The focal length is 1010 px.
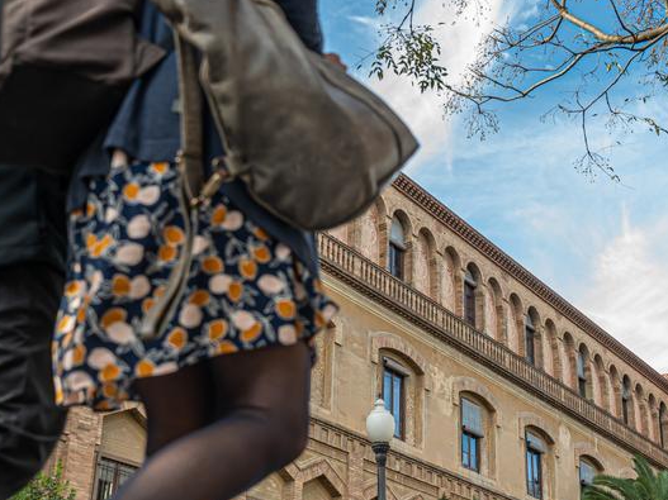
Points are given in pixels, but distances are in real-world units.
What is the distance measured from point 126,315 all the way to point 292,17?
64cm

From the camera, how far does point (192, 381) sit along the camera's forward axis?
1936 millimetres

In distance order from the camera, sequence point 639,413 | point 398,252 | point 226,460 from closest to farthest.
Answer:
point 226,460 → point 398,252 → point 639,413

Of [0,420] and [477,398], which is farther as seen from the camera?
[477,398]

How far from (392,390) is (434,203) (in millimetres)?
5165

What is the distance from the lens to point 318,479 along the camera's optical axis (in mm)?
19728

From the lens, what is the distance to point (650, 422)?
36.8 m

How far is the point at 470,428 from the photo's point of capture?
2529 cm

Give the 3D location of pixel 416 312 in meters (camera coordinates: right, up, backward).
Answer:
(1.91, -1.45, -23.24)

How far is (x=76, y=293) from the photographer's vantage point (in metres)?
1.83

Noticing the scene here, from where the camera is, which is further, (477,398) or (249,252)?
(477,398)

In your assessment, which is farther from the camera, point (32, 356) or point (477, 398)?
point (477, 398)

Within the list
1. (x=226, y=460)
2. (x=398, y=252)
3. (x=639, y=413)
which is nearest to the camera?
(x=226, y=460)

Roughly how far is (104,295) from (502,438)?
25.3 metres

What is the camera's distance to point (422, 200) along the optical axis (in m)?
24.9

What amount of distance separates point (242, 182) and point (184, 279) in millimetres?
207

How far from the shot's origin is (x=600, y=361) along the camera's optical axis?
1323 inches

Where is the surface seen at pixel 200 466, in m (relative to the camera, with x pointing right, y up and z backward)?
(-0.23, -0.37, -1.68)

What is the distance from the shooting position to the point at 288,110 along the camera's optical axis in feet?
5.72

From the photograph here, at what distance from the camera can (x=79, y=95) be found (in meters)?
1.87

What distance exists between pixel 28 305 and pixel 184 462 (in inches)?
19.7

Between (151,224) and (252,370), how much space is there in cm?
32

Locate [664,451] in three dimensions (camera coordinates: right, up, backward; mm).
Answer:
(12267, -7482, -36783)
